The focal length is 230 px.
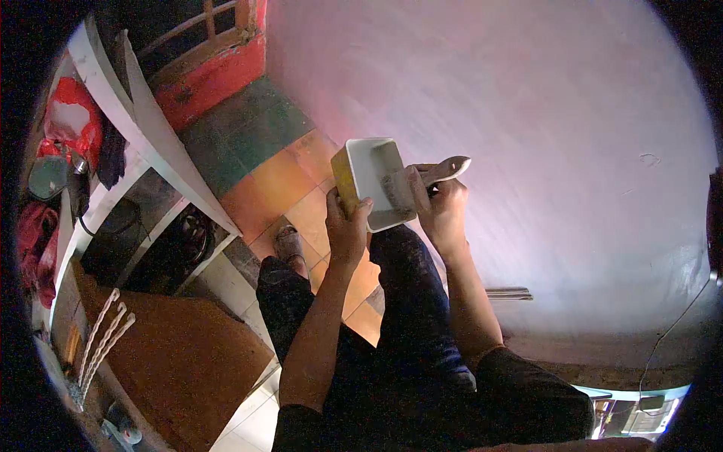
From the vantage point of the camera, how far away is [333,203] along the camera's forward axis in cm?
37.8

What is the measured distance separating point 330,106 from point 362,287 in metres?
0.790

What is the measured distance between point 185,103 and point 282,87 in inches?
20.79

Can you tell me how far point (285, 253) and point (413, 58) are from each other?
0.789 m

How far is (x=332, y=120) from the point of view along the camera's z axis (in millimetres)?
916

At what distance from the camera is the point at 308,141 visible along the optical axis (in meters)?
1.020

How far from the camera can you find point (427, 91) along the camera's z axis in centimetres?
53.0

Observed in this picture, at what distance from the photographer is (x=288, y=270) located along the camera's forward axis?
403 mm

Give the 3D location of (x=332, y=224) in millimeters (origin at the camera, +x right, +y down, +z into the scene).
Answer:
(-63, -4, 374)

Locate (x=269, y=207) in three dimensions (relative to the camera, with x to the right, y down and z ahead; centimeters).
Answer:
(-43.6, -8.1, 92.6)

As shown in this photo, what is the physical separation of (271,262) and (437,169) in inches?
13.23

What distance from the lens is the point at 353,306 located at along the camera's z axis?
93.1 cm

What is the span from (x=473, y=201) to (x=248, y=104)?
3.533 feet

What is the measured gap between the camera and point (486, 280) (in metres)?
0.853

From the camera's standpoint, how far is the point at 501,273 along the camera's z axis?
2.507 ft

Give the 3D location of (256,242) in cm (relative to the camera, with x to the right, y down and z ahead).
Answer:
(-46.3, 6.5, 85.3)

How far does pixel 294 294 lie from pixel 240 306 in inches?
24.33

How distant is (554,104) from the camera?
342 mm
